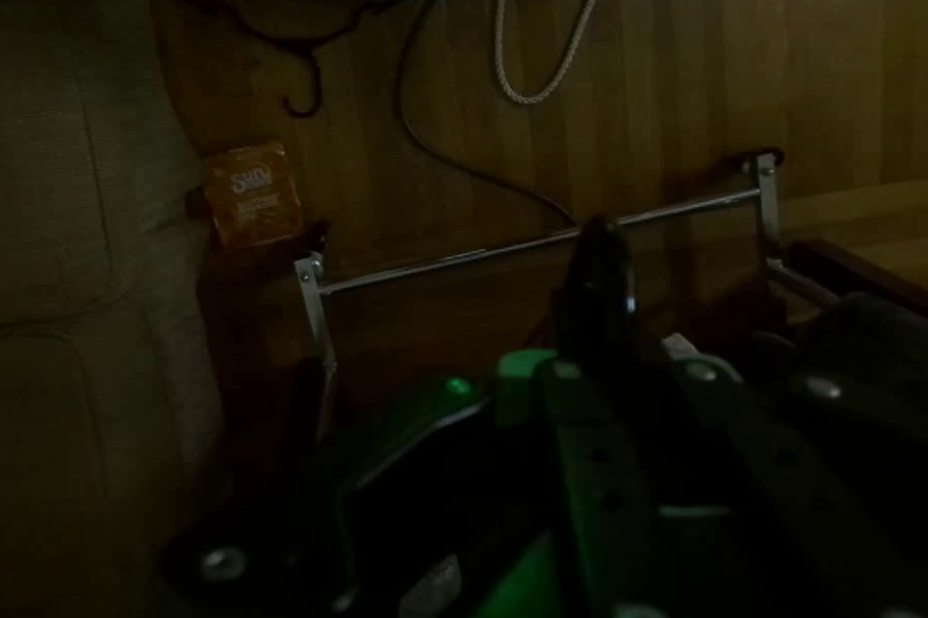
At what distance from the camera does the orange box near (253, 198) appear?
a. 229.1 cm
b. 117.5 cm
b
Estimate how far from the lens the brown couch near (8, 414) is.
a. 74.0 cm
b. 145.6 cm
a
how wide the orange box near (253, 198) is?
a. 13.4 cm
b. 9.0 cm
a
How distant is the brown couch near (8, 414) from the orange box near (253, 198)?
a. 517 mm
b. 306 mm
a
